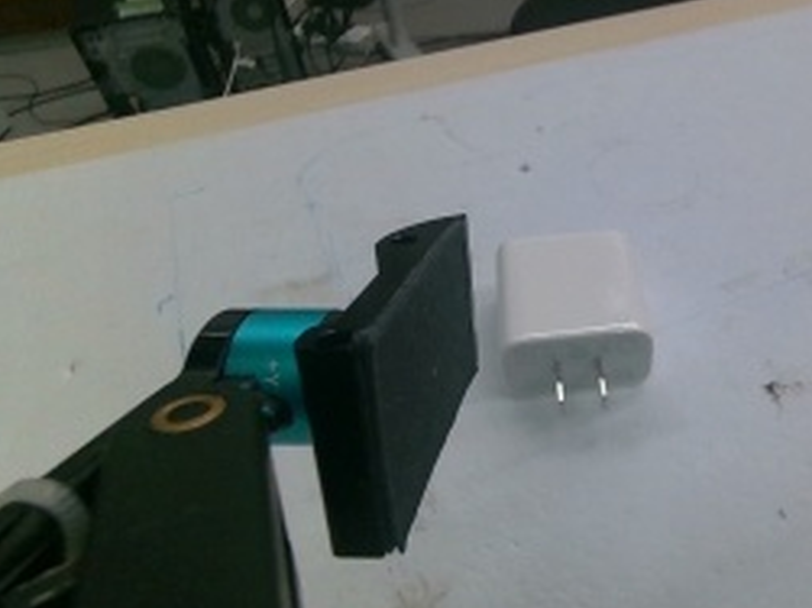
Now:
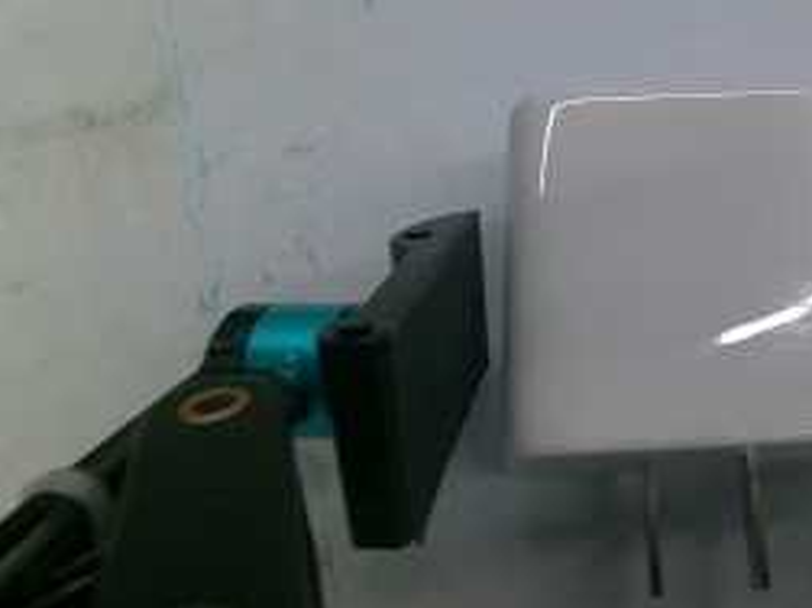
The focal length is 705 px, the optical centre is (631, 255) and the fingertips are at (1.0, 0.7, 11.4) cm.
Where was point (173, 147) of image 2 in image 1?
[336, 293]
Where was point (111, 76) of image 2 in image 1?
[304, 268]
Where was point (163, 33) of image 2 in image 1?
[328, 250]
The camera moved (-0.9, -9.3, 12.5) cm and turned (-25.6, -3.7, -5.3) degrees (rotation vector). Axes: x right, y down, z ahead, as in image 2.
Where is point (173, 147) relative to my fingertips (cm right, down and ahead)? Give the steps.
Match in image 1: (336, 293)
Lens distortion: small
With the camera's turn undone = (336, 293) rotated by (25.6, 3.7, 5.3) degrees = (378, -62)
Parallax in y = -62 − 147 = -209 px
Pixels from centre = -62 − 255 = -317 px
Depth = (focal length × move down − pixels from centre × move ahead) ÷ parallax = (705 × (-9.3) − (-317) × 12.5) ÷ (-209) = (-6556.5 − (-3962.5)) ÷ (-209) = -2594 ÷ (-209) = 12.4 cm
Right of the camera = (x − centre x) × depth ÷ focal length = (173 − 631) × 12.4 ÷ 705 = -8.1 cm
Down from the camera = (y − centre y) × depth ÷ focal length = (147 − 255) × 12.4 ÷ 705 = -1.9 cm
Offset = (right, down, depth) − fingertips = (-8.1, -1.9, 12.4) − (1.0, 0.7, 11.4) = (-9.1, -2.6, 1.0) cm
Would closing now pinch that exact spot? no
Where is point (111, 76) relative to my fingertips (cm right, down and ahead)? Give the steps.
Match in image 1: (304, 268)
Lens distortion: small
With the camera's turn undone = (304, 268) rotated by (25.6, 3.7, 5.3) degrees = (342, -94)
Parallax in x = 342 − 111 = 231 px
Pixels from centre = 342 − 631 = -289 px
Depth = (focal length × move right − pixels from centre × move ahead) ÷ parallax = (705 × (-0.9) − (-289) × 12.5) ÷ 231 = (-634.5 − (-3612.5)) ÷ 231 = 2978 ÷ 231 = 12.9 cm
Right of the camera = (x − centre x) × depth ÷ focal length = (111 − 631) × 12.9 ÷ 705 = -9.5 cm
Down from the camera = (y − centre y) × depth ÷ focal length = (76 − 255) × 12.9 ÷ 705 = -3.3 cm
Offset = (right, down, depth) − fingertips = (-9.5, -3.3, 12.9) − (1.0, 0.7, 11.4) = (-10.5, -4.0, 1.5) cm
Would closing now pinch that exact spot? no
